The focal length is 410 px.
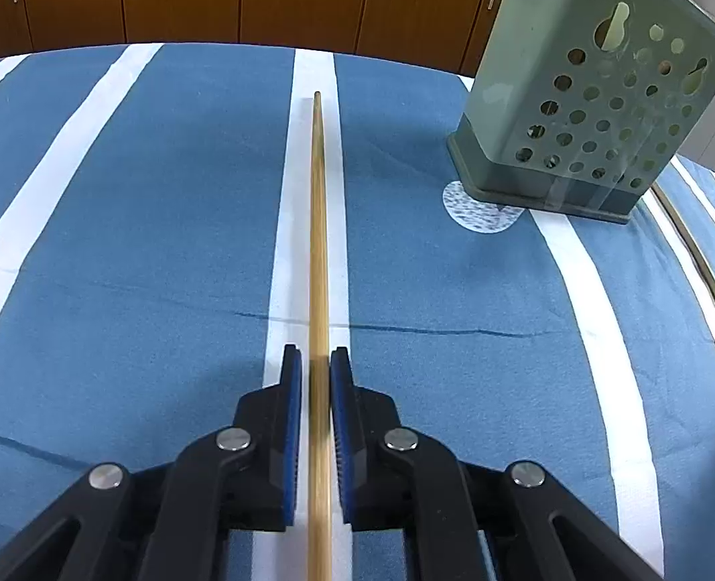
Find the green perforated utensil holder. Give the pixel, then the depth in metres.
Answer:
(594, 92), 0.150 metres

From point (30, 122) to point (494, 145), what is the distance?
26.3 centimetres

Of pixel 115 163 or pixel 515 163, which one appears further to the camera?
pixel 515 163

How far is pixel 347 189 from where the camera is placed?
185 millimetres

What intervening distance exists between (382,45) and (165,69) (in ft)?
3.830

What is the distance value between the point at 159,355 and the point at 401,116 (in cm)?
19.3

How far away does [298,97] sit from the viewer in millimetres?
226

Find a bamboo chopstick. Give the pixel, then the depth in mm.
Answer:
(317, 253), 156 mm

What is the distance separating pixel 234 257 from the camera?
0.151m

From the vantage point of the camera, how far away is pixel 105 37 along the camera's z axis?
960 millimetres

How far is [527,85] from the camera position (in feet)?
0.497

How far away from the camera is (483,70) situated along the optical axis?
18.3 cm

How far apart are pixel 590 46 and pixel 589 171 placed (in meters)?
0.078

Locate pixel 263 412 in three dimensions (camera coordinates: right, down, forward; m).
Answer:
(-0.021, 0.028, 0.089)

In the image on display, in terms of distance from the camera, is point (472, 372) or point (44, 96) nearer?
point (472, 372)

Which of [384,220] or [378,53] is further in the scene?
[378,53]

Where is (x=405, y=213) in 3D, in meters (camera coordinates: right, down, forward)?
(0.022, -0.035, 0.184)

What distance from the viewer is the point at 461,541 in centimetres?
5.4

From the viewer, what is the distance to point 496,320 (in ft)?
0.522
